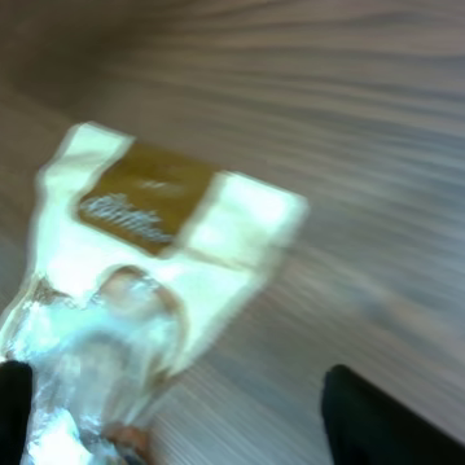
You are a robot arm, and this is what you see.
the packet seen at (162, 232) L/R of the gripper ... Left
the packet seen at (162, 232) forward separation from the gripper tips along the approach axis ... 0.128 m
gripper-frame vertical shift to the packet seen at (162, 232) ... Down 0.022 m
